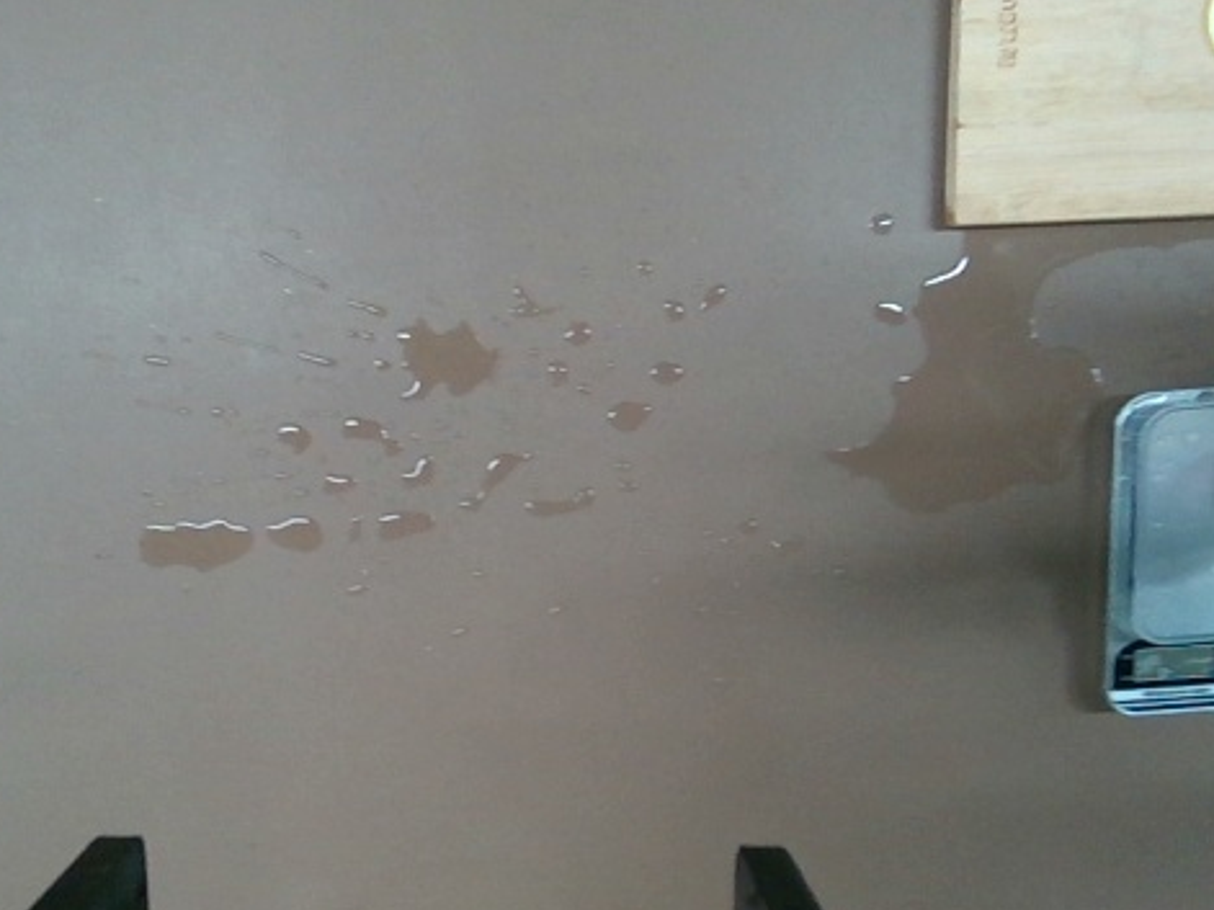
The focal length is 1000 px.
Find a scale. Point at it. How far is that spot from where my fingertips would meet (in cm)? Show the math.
Where the fingertips would meet: pixel (442, 901), depth ≈ 16.4 cm
Scale: pixel (1210, 609), depth ≈ 59.3 cm
Forward = object depth − fingertip depth = 59.3 − 16.4 = 42.9 cm
Right of the fingertips ≈ 43.2 cm
Down from the fingertips ≈ -1.1 cm
Distance = √(forward² + right² + down²) = √(42.9² + 43.2² + (-1.1)²) = 60.9 cm
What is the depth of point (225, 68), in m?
0.574
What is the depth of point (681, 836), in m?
0.666
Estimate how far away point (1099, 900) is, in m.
0.672
